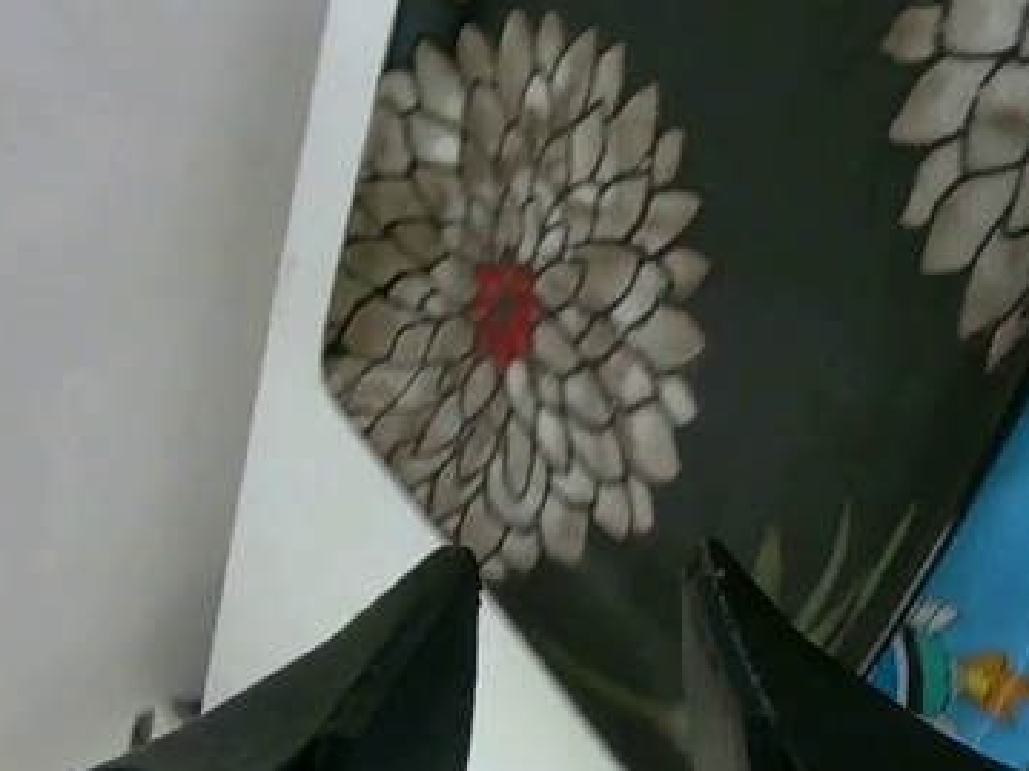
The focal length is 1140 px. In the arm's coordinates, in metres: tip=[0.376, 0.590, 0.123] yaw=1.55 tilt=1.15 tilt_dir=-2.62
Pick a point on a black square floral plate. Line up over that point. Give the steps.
Black square floral plate: pixel (789, 47)
Where the gripper would land: (879, 538)
Gap right in the picture ~ -0.020 m
Gap up in the picture ~ 0.090 m
Picture right, in the arm's axes = (cos(yaw), sin(yaw)) = (cos(1.55), sin(1.55)) = (0.021, 1.000)
Picture up, in the arm's axes = (-sin(yaw), cos(yaw)) = (-1.000, 0.021)
Move = gap right * picture right + gap up * picture up = -0.020 * (0.021, 1.000) + 0.090 * (-1.000, 0.021) = (-0.090, -0.018) m
Goal = tip + move = (0.376, 0.590) + (-0.090, -0.018) = (0.286, 0.572) m
Distance to move = sqrt((-0.090)**2 + (-0.018)**2) = 0.092 m
Lined up to begin with (within 0.02 m)? 0.092 >= 0.02, so no
